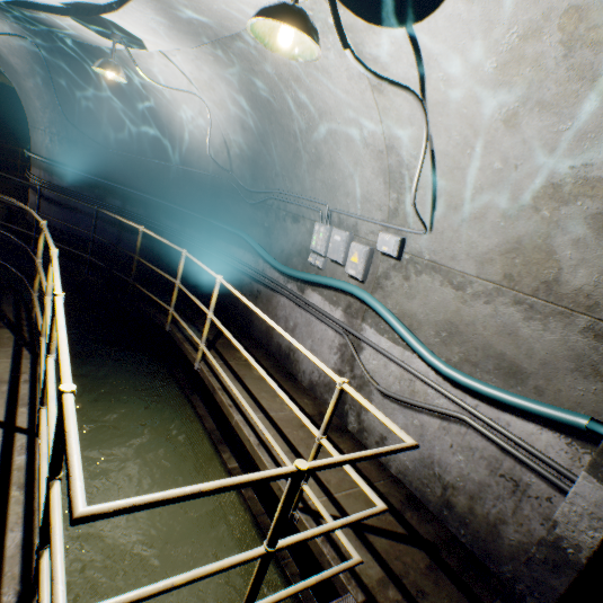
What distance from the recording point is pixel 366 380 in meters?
4.32

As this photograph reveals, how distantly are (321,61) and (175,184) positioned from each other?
195 inches

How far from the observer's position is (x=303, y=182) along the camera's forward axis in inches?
206

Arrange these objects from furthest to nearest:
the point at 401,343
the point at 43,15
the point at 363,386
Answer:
1. the point at 43,15
2. the point at 363,386
3. the point at 401,343

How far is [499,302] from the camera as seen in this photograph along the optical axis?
124 inches

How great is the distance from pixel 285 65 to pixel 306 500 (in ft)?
14.4

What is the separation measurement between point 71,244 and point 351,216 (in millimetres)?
7198

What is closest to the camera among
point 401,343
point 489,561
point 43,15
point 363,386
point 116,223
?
point 489,561

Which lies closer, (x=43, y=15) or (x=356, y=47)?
(x=356, y=47)

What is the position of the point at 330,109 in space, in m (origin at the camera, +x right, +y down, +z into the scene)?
(0.31, -2.07, 4.02)

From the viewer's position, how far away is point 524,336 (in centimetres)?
300

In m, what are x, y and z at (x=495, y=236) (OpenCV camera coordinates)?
(1.62, -0.54, 3.10)

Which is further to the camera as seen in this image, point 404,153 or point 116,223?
point 116,223

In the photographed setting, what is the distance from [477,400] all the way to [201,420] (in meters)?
3.48

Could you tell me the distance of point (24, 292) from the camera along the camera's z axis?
24.5 feet

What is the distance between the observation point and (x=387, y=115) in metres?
3.45

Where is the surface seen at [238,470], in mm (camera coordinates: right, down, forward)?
(-748, 2000, 4143)

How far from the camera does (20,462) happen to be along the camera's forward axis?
2.55m

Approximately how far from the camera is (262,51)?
4.03 m

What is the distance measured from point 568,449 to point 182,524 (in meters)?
3.54

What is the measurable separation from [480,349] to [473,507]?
141 cm

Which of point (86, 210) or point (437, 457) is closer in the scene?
point (437, 457)

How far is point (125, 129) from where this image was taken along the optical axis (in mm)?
7536
